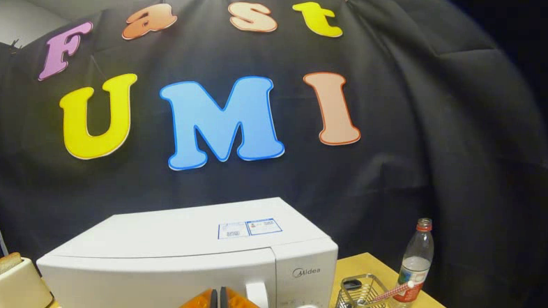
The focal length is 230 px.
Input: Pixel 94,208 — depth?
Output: 531 millimeters
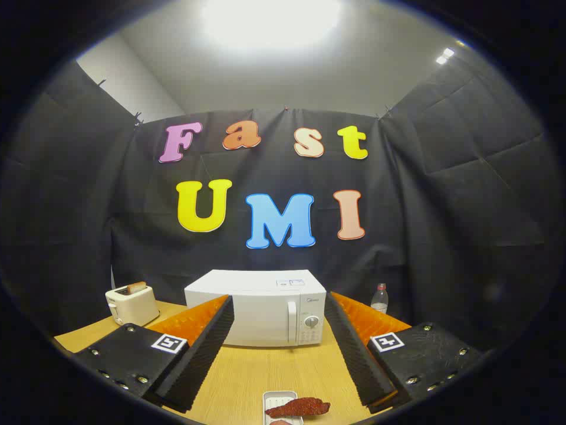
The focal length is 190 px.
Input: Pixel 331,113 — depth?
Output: 1141 millimeters
